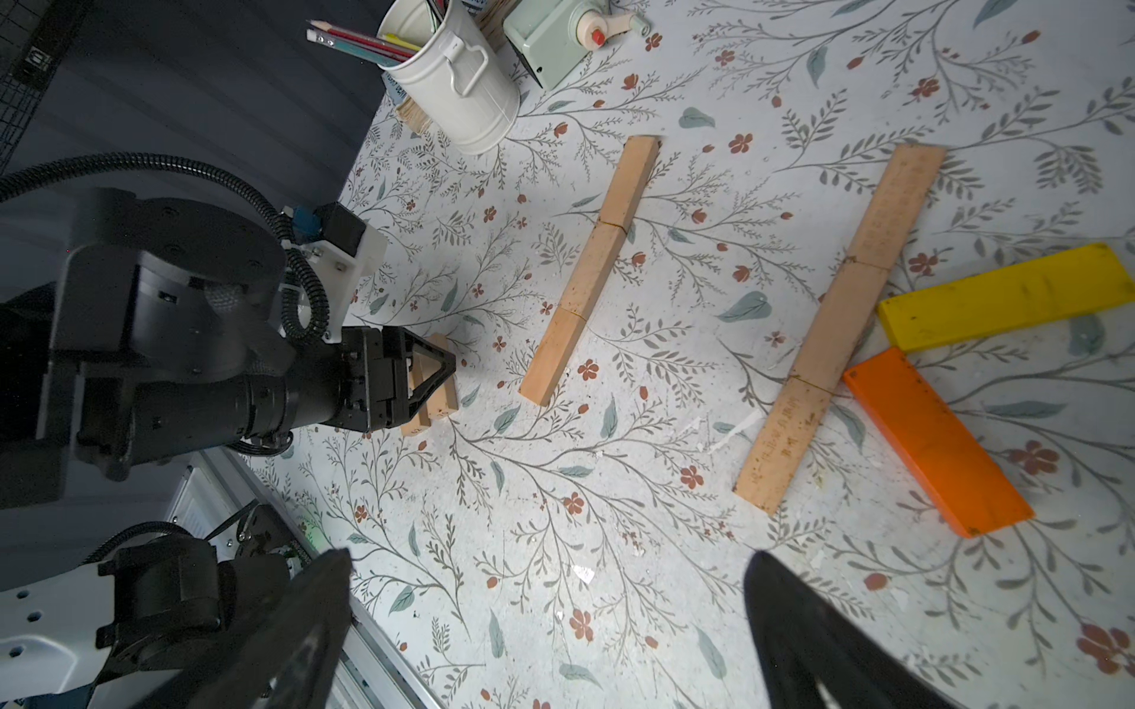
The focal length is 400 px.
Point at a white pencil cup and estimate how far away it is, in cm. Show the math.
Pixel: (455, 80)
Endpoints: (409, 96), (488, 45)
Size in the image = √((488 − 409)² + (96 − 45)²) = 94 px
Physical size ≈ 8.4 cm
Distance from the camera = focal length × physical size / size in the image = 400 × 8.4 / 94 = 35.7 cm
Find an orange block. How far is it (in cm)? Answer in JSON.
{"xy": [979, 500], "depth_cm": 19.3}
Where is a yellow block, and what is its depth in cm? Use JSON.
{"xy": [912, 316], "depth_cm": 22.2}
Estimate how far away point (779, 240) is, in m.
0.28
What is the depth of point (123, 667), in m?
0.28
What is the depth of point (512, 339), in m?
0.37
